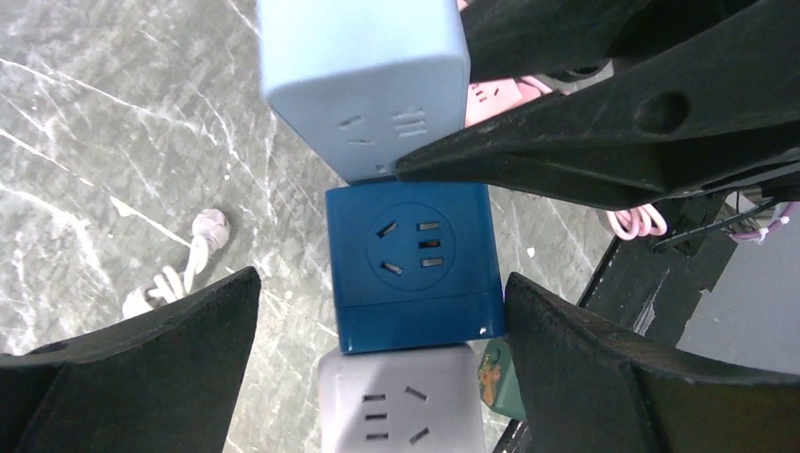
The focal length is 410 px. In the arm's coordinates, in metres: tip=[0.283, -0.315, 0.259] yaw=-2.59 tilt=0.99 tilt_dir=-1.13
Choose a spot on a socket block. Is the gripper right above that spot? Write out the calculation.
Socket block: at (415, 269)
Where the gripper would land: (382, 276)
Offset right in the image ≈ 0.010 m
Offset up in the image ≈ 0.003 m
Image right, in the arm's axes = (cos(yaw), sin(yaw)) = (cos(-2.59), sin(-2.59)) = (-0.852, -0.524)
Image up, in the arm's axes = (-sin(yaw), cos(yaw)) = (0.524, -0.852)
Move = offset right · image right + offset up · image up = 0.010 · (-0.852, -0.524) + 0.003 · (0.524, -0.852) = (-0.007, -0.008) m
New position = tip + move = (0.283, -0.315) + (-0.007, -0.008) = (0.276, -0.323) m
Distance to move = √((-0.007)² + (-0.008)²) = 0.011 m
Lined up (within 0.02 m)? 0.011 < 0.02, so yes
